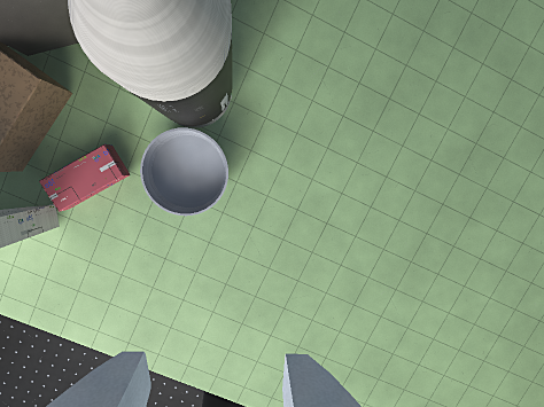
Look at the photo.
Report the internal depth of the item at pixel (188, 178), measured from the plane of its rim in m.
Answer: 0.022
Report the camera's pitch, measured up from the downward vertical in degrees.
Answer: 10
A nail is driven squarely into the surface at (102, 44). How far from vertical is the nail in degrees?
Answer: 63
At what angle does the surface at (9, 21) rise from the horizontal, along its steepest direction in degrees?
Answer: 90
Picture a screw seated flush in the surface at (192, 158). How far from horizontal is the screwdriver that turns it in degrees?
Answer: 90
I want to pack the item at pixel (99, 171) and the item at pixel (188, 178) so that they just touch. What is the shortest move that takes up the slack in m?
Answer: 0.018
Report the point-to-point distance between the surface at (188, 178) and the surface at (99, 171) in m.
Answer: 0.072
